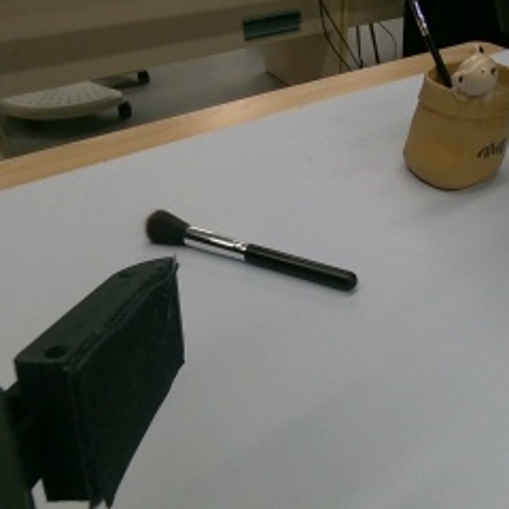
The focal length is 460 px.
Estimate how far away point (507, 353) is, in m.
0.249
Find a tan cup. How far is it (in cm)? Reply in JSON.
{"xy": [459, 138], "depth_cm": 33.8}
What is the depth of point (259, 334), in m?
0.259
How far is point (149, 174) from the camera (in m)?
0.382
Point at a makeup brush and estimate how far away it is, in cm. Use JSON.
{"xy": [170, 232], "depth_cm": 30.8}
